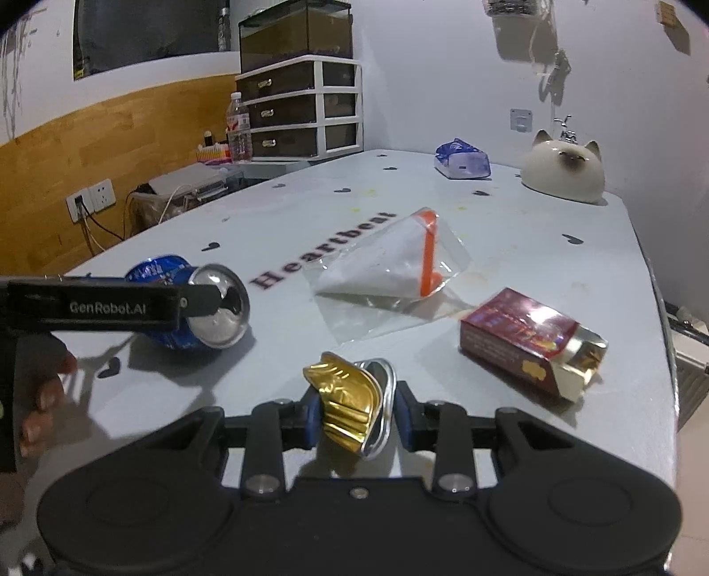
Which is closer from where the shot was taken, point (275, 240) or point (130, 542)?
point (130, 542)

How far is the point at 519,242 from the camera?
349 mm

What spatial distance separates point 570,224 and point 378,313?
352 mm

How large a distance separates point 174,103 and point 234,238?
920 millimetres

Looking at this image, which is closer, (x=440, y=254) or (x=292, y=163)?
(x=440, y=254)

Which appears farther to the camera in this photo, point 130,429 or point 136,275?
point 136,275

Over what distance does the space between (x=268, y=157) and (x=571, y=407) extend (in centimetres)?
95.3

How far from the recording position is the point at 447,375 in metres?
0.19

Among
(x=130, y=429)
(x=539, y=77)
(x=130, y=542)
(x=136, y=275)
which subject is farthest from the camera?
(x=539, y=77)

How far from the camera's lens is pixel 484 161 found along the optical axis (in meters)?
0.57

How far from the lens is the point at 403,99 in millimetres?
787

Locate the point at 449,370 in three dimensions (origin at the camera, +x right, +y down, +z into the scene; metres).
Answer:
(0.054, 0.039, 0.197)

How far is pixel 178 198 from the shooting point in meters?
0.72

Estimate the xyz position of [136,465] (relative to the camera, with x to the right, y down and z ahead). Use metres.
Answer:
(-0.048, 0.034, 0.052)

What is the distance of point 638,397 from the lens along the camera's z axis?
6.16 inches

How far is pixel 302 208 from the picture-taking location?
0.47 m

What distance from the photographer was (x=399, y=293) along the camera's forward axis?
0.786 ft

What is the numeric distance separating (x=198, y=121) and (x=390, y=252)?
113.8 cm

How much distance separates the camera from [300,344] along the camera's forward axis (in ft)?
0.74

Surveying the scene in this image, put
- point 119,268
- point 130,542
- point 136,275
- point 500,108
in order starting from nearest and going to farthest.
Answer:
point 130,542, point 136,275, point 119,268, point 500,108

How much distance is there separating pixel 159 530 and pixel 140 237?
0.55m

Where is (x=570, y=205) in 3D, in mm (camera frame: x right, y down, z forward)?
(367, -181, 477)

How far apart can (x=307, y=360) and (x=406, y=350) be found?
0.07 m
